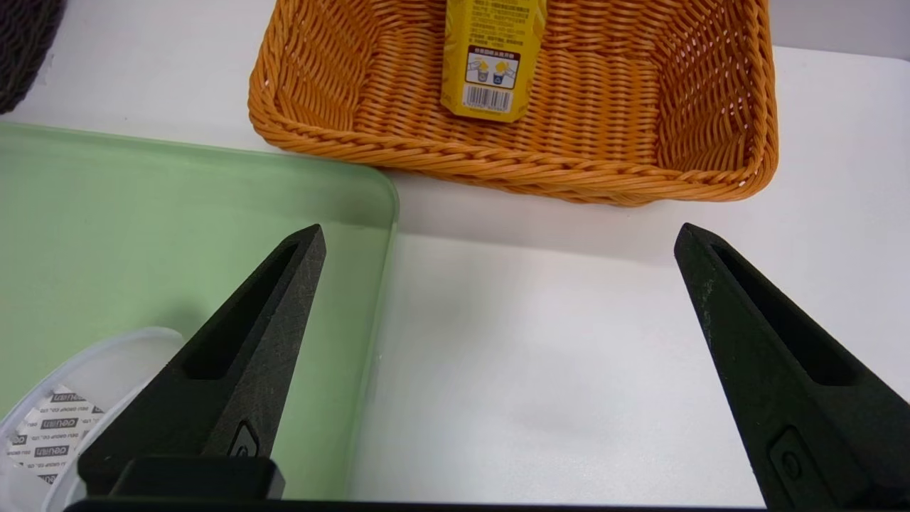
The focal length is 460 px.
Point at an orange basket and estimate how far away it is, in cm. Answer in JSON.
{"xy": [645, 126], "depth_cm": 34.1}
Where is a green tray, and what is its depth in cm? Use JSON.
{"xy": [143, 221], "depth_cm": 32.8}
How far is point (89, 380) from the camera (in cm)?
20.0
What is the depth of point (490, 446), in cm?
28.0
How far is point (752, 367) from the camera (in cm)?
8.4
